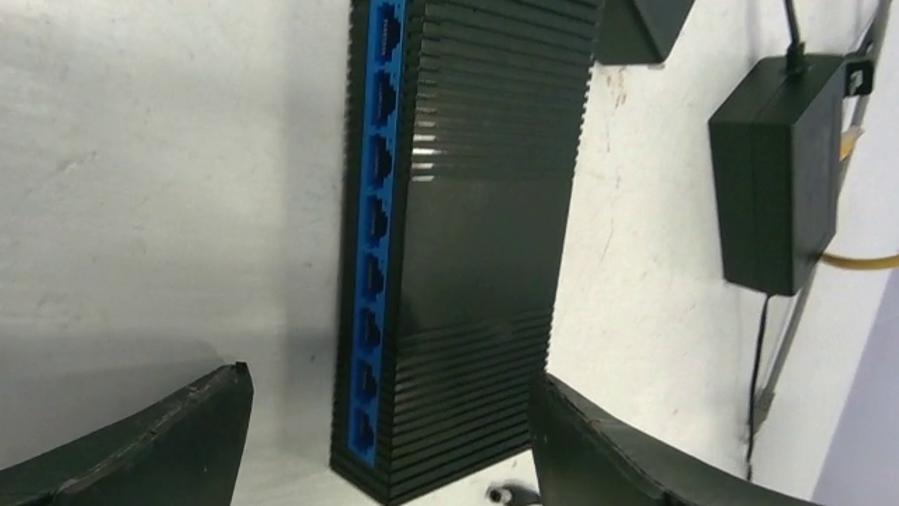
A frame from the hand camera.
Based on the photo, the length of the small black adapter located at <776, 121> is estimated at 11.7cm.
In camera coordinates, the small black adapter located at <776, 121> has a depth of 25.9cm.
